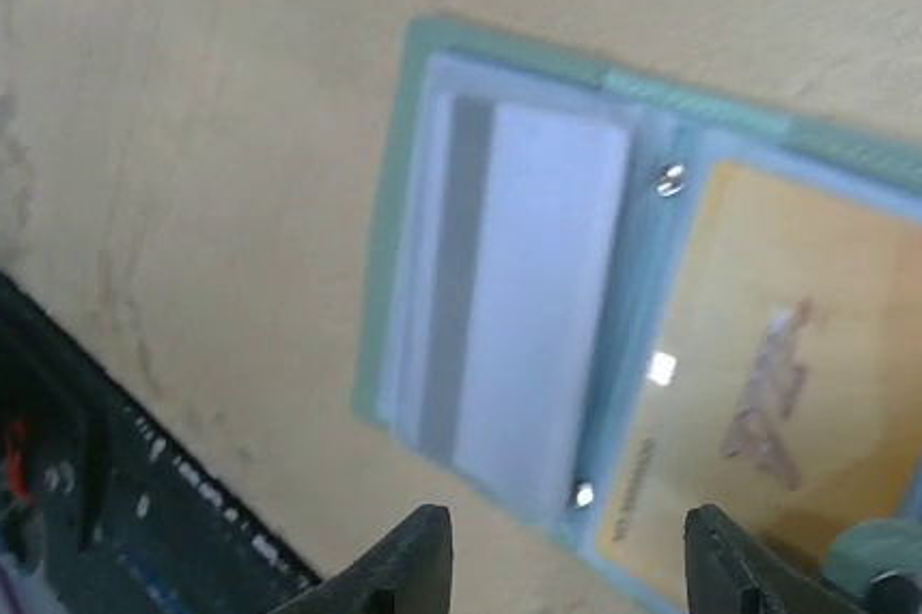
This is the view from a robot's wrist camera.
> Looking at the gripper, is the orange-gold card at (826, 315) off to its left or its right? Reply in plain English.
Hmm, right.
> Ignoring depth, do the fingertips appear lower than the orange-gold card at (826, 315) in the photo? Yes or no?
Yes.
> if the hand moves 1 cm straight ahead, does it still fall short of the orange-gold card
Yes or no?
yes
